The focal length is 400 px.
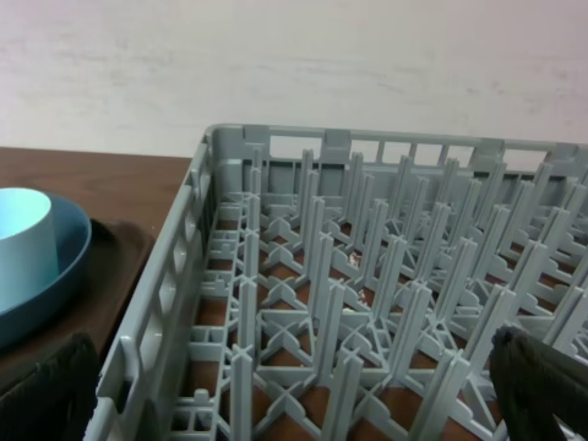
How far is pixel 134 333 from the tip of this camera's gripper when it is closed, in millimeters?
66

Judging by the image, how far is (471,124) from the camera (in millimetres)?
586

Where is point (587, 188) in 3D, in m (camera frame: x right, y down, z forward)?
(0.248, -0.027, 0.339)

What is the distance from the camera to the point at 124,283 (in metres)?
0.357

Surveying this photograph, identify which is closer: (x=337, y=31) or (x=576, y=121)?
(x=337, y=31)

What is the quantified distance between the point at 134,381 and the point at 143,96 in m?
0.507

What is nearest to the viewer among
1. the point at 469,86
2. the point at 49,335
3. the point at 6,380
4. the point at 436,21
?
the point at 6,380

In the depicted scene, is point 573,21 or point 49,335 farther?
point 573,21

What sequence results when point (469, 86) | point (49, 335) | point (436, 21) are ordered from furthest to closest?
1. point (469, 86)
2. point (436, 21)
3. point (49, 335)

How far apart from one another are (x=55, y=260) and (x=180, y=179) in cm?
25.7

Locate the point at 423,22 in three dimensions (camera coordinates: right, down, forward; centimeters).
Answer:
(16.8, -25.8, 51.7)

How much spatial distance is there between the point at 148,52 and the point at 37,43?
0.149m

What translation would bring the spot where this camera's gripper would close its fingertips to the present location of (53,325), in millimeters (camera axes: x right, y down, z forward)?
(-189, 49, 215)

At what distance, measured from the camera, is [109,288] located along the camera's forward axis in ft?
1.147

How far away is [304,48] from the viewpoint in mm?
531

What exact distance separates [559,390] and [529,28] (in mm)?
591

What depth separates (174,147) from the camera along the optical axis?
0.599m

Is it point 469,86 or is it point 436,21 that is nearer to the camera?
point 436,21

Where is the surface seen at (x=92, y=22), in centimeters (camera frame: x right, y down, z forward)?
(-26.4, -26.0, 51.0)

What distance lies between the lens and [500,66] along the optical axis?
21.48 inches

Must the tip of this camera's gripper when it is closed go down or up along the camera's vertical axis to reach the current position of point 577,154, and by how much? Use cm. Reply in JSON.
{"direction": "up", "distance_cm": 9.4}

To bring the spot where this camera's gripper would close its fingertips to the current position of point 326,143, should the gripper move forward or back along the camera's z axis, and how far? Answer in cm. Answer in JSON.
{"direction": "forward", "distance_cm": 22.7}

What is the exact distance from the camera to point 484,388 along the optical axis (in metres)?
0.263

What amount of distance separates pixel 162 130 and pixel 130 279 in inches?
11.85

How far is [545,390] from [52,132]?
2.212 ft

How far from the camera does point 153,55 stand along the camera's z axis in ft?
1.748

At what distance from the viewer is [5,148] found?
1.931ft
